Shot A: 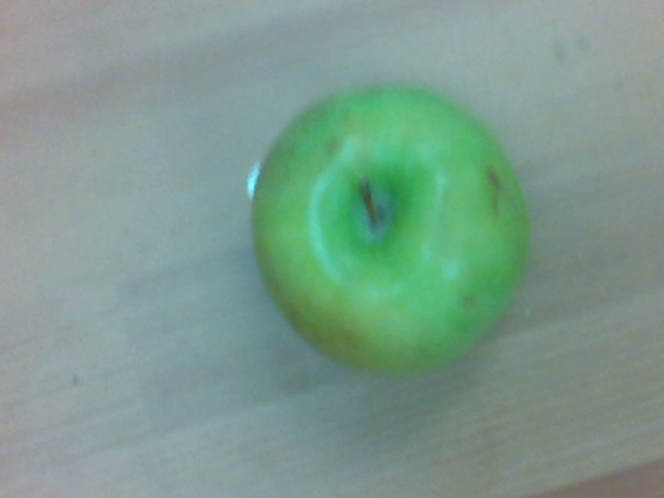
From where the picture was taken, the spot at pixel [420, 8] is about 12.5 inches away.
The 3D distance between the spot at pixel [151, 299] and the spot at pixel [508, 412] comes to 3.9 inches.
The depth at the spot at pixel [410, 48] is 12.5 inches.
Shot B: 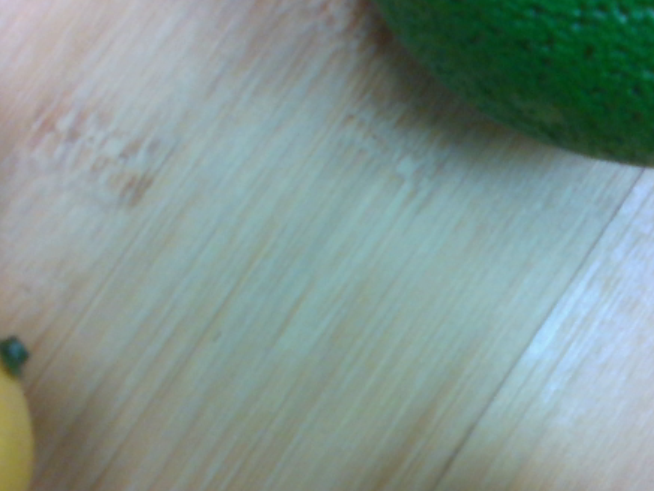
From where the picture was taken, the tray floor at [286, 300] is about 5.7 inches away.
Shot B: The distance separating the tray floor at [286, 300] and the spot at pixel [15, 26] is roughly 2.3 inches.
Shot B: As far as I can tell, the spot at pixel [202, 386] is 5.6 inches from the camera.
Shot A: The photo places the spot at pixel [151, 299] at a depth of 12.3 inches.
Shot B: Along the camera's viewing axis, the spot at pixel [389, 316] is 5.8 inches out.
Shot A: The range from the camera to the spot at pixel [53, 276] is 12.3 inches.
